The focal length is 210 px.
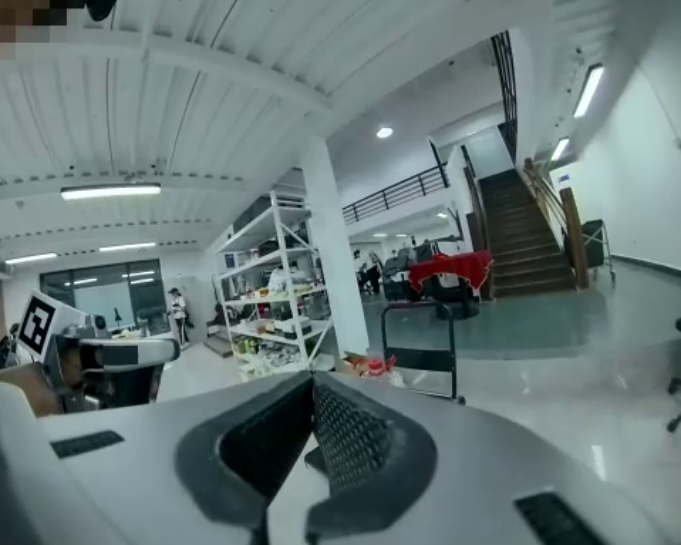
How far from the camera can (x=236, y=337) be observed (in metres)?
3.28

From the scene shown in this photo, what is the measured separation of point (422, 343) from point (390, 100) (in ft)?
20.24

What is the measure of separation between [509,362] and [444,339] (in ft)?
2.77

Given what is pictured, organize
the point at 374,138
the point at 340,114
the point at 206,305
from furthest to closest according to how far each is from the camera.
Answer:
the point at 374,138 → the point at 206,305 → the point at 340,114

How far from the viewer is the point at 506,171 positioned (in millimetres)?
5144

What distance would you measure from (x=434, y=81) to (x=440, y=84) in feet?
0.65

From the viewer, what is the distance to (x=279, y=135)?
225.7cm

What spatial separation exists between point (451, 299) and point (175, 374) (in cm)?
477.2

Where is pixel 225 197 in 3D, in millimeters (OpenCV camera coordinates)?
(-2064, -1373, 3440)

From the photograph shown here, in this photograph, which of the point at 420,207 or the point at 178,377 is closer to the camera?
the point at 178,377

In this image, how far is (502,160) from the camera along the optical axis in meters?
6.11

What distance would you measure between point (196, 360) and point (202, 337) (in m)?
2.04

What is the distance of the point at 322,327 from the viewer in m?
2.14

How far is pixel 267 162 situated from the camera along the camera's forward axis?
261.0 centimetres

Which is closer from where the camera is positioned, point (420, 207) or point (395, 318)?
point (395, 318)

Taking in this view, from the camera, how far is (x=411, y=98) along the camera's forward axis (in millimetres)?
4954

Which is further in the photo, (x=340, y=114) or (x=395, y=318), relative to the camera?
(x=395, y=318)

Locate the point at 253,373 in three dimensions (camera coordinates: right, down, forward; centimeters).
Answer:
(-84.5, 101.4, 192.8)

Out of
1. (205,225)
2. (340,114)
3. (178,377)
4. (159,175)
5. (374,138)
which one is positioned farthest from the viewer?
(374,138)

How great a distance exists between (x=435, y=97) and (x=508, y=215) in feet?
12.56

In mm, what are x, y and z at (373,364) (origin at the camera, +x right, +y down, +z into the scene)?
(159, 434, 975)

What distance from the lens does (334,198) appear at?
2.17m

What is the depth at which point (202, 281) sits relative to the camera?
213.24 inches
